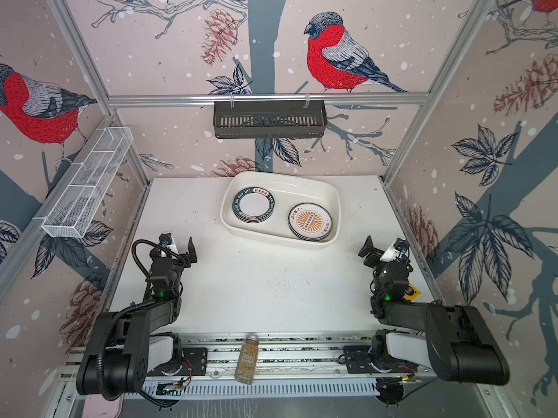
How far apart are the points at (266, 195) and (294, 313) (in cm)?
49.5
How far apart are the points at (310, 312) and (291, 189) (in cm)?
53.4
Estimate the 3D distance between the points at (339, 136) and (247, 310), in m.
0.803
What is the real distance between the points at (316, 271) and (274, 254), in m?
0.168
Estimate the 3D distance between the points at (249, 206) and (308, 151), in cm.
37.5
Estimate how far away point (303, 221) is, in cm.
104.9
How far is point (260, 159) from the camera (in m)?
1.199
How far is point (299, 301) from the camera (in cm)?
86.8
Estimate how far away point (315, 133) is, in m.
0.930
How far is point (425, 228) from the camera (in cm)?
99.1
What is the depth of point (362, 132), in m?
1.085
